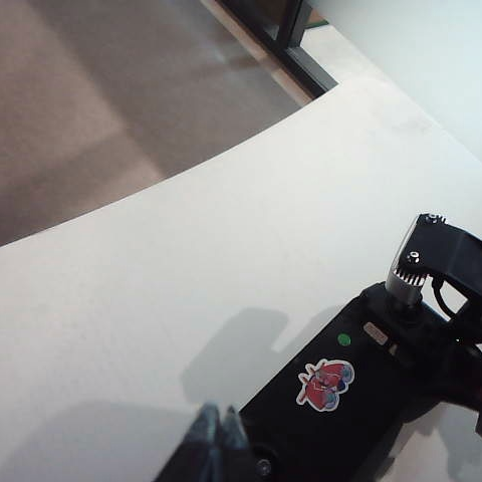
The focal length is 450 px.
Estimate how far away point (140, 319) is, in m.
0.355
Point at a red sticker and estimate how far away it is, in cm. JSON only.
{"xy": [327, 379], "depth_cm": 33.2}
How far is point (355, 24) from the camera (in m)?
1.550
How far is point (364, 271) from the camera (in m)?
0.431
